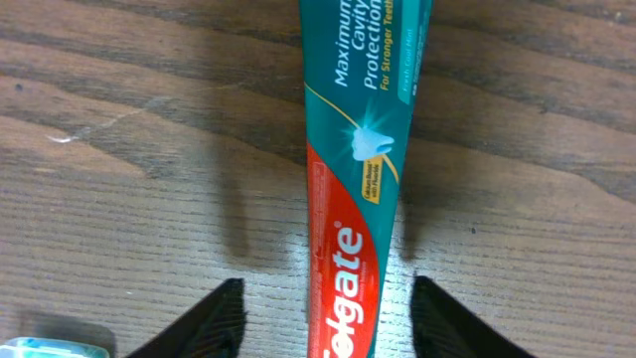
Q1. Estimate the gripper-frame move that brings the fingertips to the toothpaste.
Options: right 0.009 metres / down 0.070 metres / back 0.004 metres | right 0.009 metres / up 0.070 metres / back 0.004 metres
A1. right 0.009 metres / up 0.070 metres / back 0.004 metres

